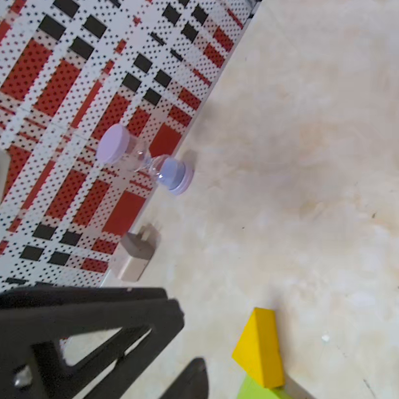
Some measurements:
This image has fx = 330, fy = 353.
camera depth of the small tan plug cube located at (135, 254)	44.4 cm
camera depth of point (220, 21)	55.2 cm
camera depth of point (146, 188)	59.3 cm
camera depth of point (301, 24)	39.6 cm
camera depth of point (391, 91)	27.2 cm
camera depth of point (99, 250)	59.3 cm
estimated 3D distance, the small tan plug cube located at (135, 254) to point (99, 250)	16.7 cm
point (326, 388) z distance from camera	23.7 cm
